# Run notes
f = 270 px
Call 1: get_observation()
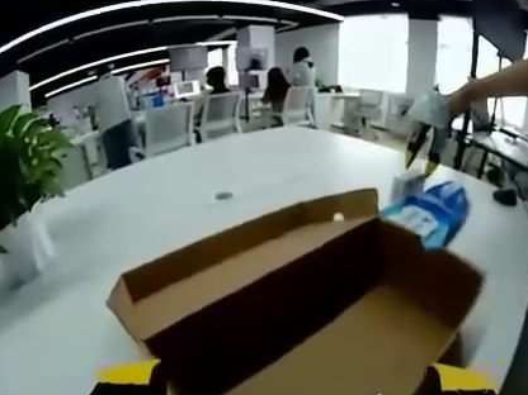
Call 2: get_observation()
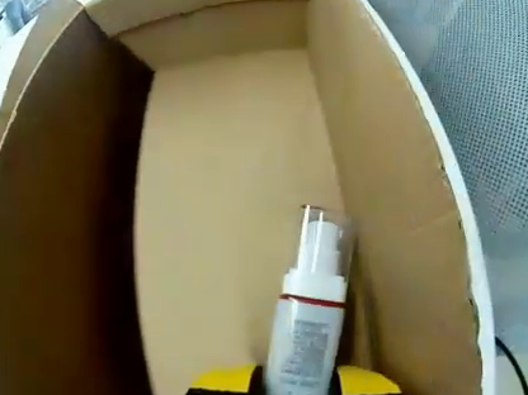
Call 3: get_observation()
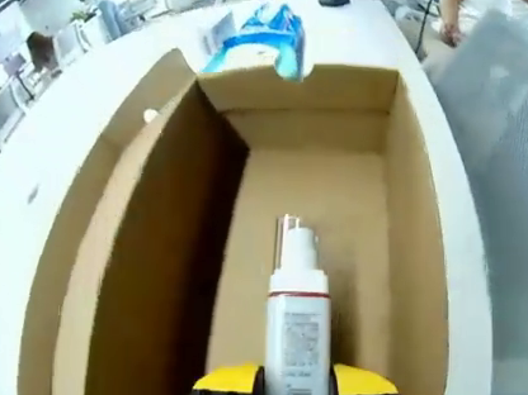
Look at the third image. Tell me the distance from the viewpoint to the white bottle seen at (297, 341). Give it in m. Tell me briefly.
About 0.09m from the camera.

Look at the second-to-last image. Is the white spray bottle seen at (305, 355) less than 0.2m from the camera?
yes

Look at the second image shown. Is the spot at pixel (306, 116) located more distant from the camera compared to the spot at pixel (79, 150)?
yes

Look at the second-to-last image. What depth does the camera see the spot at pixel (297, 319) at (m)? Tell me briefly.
About 0.09m from the camera.

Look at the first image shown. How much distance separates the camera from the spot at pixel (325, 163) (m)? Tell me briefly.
Looks like 0.77m.

